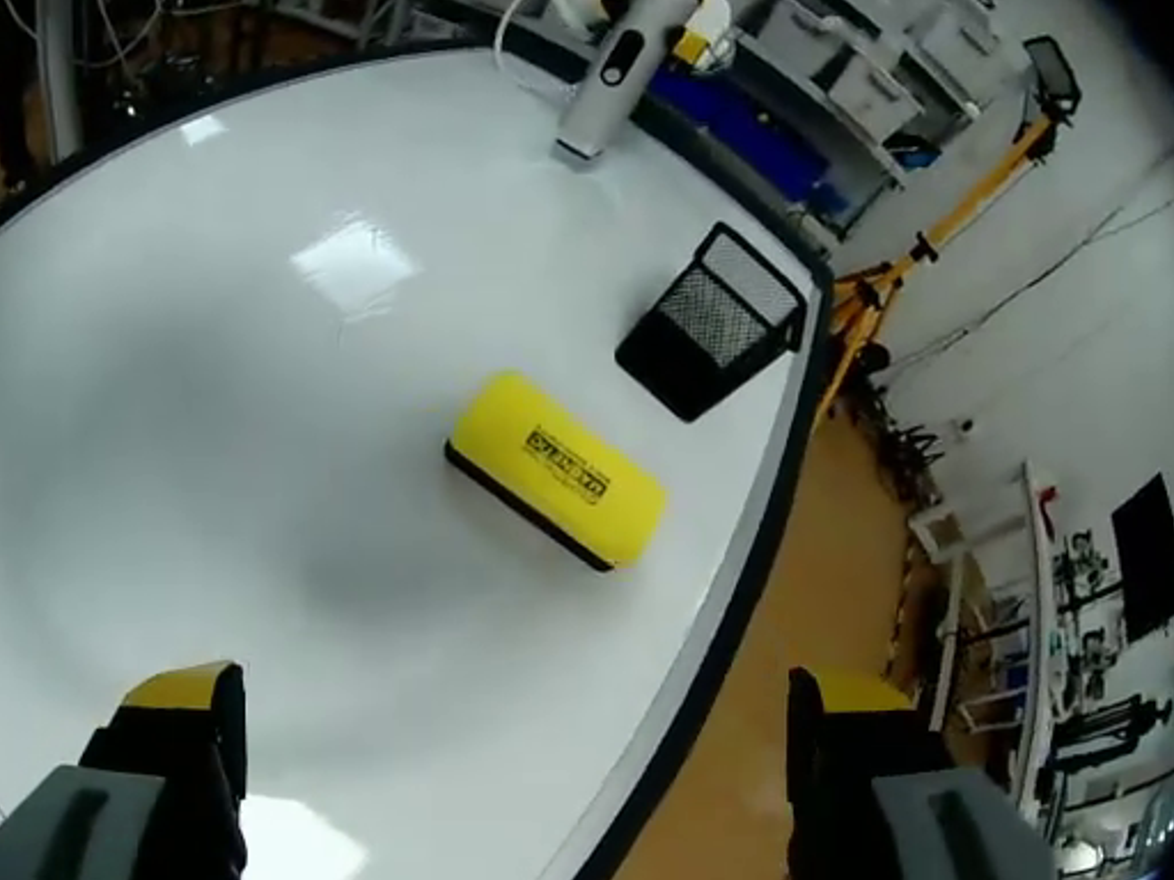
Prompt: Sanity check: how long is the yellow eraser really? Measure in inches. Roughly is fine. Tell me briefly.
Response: The length of the yellow eraser is about 4 inches.

